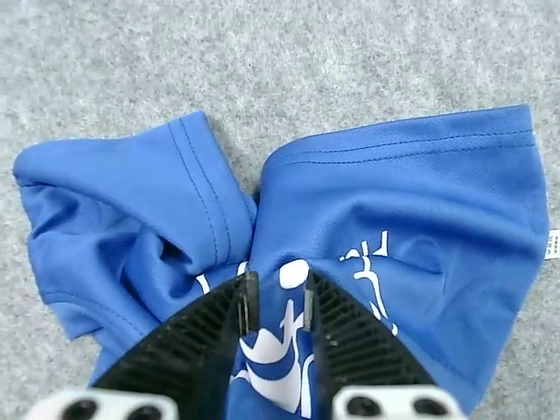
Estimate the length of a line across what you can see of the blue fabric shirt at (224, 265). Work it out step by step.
True size ≈ 21.9 cm
Endpoints: (34, 270), (542, 259)
Apparent size = sqrt((542 - 34)^2 + (270 - 259)^2) = 508 px
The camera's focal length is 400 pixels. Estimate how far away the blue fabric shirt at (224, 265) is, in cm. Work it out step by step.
Depth = focal length * true size / apparent size = 400 * 21.9 / 508 = 17.2 cm
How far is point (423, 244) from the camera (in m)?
0.172
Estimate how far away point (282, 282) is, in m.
0.128
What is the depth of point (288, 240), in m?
0.135
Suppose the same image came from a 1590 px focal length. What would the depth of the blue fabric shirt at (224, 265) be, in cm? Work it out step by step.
Depth = focal length * true size / apparent size = 1590 * 21.9 / 508 = 68.5 cm
